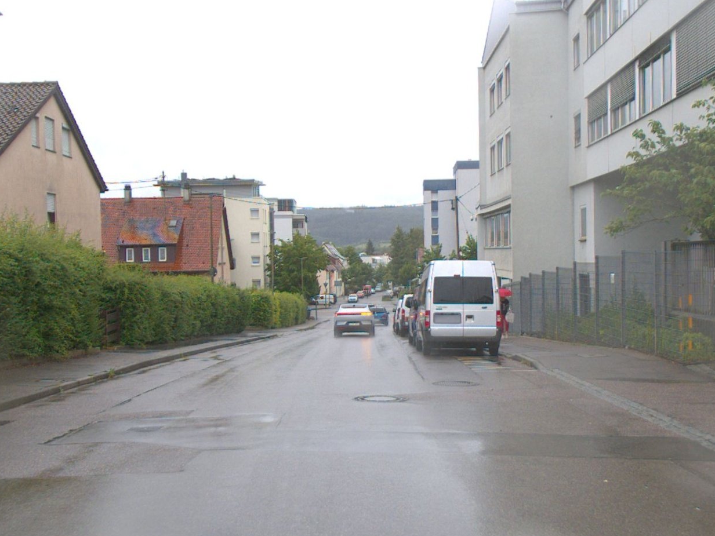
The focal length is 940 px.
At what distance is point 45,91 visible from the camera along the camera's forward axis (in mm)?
33273

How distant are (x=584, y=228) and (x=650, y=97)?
15.0 m

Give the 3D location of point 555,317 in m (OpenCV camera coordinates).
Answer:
(6.32, 1.51, 29.83)

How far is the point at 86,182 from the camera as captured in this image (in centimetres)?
3754

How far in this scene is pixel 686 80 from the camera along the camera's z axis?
26.5 metres

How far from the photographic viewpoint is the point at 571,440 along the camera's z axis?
935 centimetres

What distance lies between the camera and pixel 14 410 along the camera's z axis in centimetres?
1353

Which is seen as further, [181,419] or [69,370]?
[69,370]

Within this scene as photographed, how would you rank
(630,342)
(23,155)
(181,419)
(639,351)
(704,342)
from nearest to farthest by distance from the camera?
(181,419) → (704,342) → (639,351) → (630,342) → (23,155)

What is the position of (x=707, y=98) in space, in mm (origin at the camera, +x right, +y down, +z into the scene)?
(9230, -4249, 24659)

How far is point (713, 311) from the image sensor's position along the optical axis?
674 inches

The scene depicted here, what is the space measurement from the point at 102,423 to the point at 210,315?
27797 mm

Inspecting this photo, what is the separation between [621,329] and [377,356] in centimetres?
590

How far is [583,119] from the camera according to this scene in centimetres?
4116

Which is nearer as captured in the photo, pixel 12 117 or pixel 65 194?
pixel 12 117

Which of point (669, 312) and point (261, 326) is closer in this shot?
point (669, 312)

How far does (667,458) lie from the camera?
836 cm

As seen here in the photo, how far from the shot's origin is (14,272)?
59.8 ft

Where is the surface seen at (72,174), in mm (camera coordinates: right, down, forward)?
(-10820, -3374, 35766)

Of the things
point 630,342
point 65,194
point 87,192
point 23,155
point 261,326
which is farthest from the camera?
point 261,326

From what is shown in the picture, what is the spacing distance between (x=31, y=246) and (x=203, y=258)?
4755cm

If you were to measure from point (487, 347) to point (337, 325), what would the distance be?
2083 centimetres

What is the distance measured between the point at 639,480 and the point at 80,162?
3263cm
